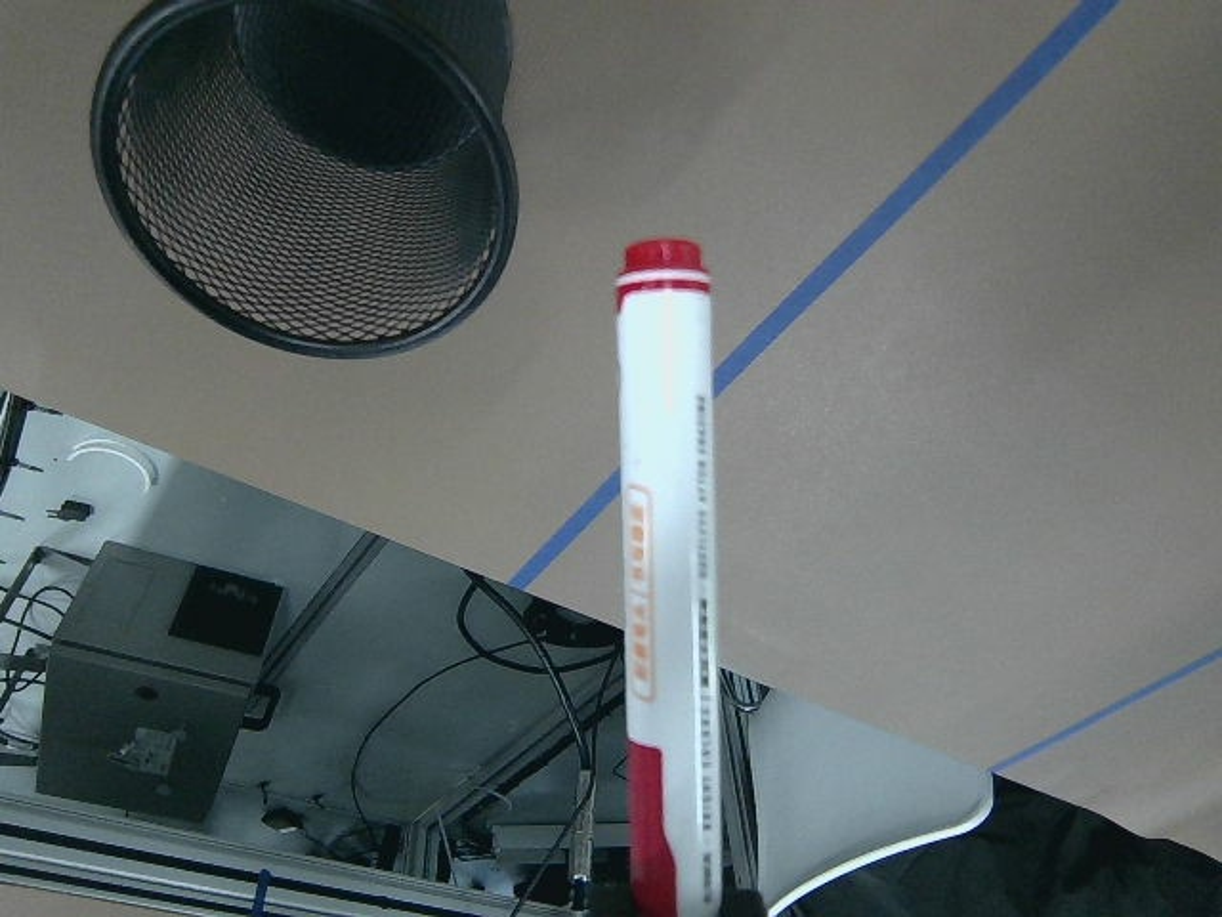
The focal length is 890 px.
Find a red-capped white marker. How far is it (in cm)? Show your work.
Location: (663, 319)
Edges: (625, 579), (715, 577)
Apparent size = sqrt((715 - 625)**2 + (579 - 577)**2) = 90 px
Physical size ~ 1.3 cm
Distance = focal length * physical size / apparent size = 890 * 1.3 / 90 = 12.9 cm
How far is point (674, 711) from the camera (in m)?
0.131
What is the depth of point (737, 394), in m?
0.380
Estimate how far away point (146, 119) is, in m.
0.202
